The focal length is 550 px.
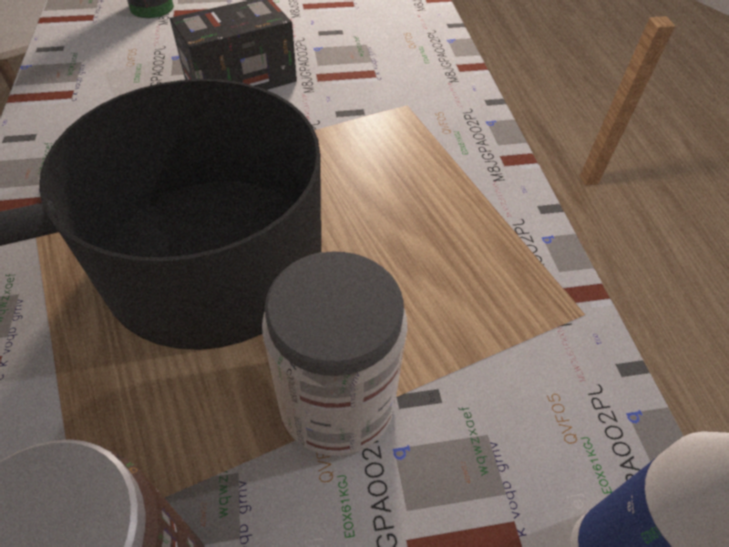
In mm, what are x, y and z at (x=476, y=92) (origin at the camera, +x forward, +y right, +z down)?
(665, 135, -218)

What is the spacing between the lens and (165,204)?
529 millimetres

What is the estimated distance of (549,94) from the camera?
89.55 inches

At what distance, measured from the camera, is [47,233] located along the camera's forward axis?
37.5 cm

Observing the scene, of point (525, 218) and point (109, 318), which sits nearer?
point (109, 318)

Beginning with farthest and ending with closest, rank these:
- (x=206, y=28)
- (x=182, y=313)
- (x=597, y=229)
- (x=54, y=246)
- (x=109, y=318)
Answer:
(x=597, y=229) → (x=206, y=28) → (x=54, y=246) → (x=109, y=318) → (x=182, y=313)

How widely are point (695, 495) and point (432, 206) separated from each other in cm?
35.4

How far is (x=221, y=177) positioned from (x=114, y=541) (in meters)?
0.391

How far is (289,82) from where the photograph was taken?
26.10 inches

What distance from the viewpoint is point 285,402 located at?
34.5 centimetres

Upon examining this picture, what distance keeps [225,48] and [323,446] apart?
17.26 inches

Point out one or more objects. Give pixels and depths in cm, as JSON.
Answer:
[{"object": "pot", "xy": [182, 201], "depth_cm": 53.2}, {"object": "box", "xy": [237, 44], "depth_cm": 59.6}, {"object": "jar", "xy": [335, 349], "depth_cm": 29.2}]

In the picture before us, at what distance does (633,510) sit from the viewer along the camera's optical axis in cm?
27.6

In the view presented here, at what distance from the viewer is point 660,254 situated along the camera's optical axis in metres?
1.749

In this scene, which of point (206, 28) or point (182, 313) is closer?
point (182, 313)

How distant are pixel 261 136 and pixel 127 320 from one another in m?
0.198

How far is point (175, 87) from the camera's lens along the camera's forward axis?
46.5 centimetres

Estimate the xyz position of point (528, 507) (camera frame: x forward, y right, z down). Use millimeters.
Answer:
(370, 110, 157)
